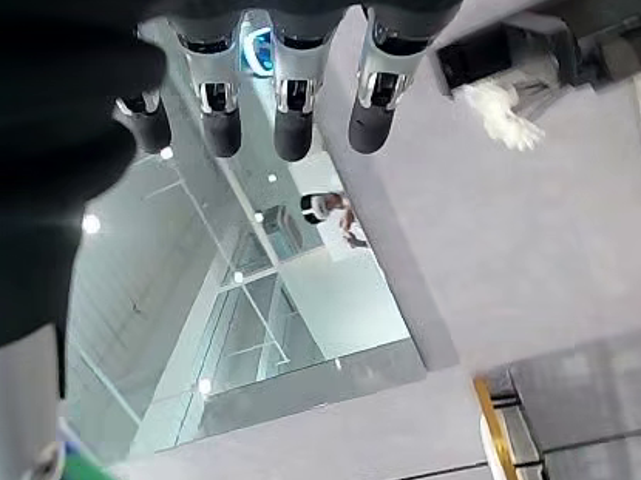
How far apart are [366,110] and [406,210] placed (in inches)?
18.04

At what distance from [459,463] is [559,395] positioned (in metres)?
0.200

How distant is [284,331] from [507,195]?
0.356 m

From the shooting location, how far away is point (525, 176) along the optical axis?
0.599 m

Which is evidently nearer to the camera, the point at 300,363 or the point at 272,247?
the point at 272,247

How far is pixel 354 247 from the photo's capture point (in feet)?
2.171

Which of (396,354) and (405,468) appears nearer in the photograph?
(396,354)

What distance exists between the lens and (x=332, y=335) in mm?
735

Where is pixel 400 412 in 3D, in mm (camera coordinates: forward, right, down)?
(791, 127, 278)

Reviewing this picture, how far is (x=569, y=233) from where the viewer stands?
0.628 meters

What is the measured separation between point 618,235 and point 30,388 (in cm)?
67.9

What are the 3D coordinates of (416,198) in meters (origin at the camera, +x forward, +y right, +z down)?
(0.621, 0.115, -0.050)

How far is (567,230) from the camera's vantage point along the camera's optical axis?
62.6cm

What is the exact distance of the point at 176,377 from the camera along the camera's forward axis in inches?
31.87

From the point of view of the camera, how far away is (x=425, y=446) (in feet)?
2.681

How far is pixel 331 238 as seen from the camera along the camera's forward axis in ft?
2.157

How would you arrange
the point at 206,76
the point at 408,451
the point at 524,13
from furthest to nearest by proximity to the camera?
1. the point at 408,451
2. the point at 524,13
3. the point at 206,76

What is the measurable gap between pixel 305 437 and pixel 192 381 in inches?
8.64

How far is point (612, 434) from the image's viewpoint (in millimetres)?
769

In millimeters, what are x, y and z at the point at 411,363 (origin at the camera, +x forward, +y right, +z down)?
(744, 135, 185)

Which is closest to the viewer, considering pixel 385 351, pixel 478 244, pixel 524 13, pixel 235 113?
pixel 235 113

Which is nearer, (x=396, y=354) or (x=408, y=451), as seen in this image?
(x=396, y=354)

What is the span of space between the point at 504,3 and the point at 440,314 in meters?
0.379
